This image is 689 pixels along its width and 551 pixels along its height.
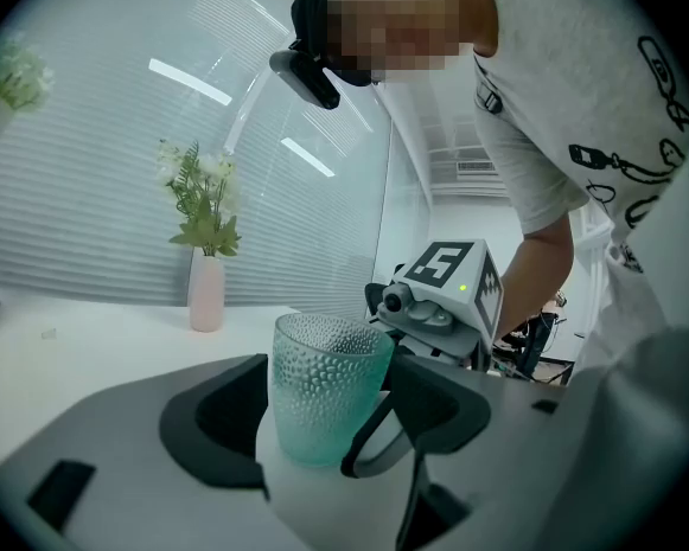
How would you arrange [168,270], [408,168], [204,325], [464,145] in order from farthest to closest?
1. [464,145]
2. [408,168]
3. [168,270]
4. [204,325]

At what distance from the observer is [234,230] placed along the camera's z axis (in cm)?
28.0

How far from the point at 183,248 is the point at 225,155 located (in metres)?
0.281

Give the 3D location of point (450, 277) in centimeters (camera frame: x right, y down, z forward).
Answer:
(7.9, 0.2, 12.4)

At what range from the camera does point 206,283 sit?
0.788 feet

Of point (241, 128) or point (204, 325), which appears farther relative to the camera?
point (241, 128)

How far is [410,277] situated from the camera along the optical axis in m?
0.158

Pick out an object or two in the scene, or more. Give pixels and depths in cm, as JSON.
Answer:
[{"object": "pink vase", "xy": [205, 289], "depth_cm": 23.9}]

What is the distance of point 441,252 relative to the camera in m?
0.150

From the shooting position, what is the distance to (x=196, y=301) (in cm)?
23.5

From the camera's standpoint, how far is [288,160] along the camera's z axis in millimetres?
581

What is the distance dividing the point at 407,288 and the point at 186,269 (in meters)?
0.507

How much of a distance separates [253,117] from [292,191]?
298mm

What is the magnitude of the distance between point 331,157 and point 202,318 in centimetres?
85.8

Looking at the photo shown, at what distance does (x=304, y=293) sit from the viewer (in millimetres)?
744

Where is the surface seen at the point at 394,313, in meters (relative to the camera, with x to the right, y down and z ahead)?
(0.046, 0.035, 0.162)

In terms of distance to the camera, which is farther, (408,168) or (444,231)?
(444,231)

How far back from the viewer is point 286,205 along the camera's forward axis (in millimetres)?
610
